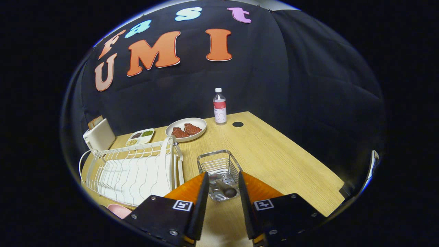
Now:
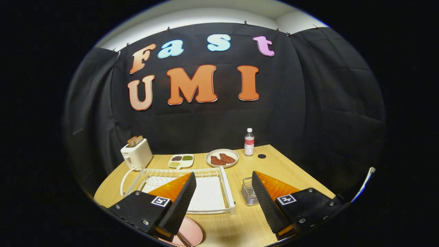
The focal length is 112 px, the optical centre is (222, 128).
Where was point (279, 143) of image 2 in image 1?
[260, 110]
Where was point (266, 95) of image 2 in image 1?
[241, 56]
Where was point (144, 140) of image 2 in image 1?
[104, 120]
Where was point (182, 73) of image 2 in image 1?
[144, 44]
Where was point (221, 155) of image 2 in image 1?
[185, 125]
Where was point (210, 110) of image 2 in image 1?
[172, 75]
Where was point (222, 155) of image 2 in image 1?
[186, 126]
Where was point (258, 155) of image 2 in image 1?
[233, 124]
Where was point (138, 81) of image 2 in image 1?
[103, 63]
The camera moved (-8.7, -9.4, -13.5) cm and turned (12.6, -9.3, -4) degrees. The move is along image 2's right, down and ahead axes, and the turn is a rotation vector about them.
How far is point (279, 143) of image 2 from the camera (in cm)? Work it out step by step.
Same point in image 1: (260, 110)
Lens distortion: too large to triangulate
Depth by eye ≈ 86.1 cm
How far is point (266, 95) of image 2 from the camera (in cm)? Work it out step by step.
Same point in image 1: (241, 56)
Lens distortion: too large to triangulate
Depth by eye ≈ 76.4 cm
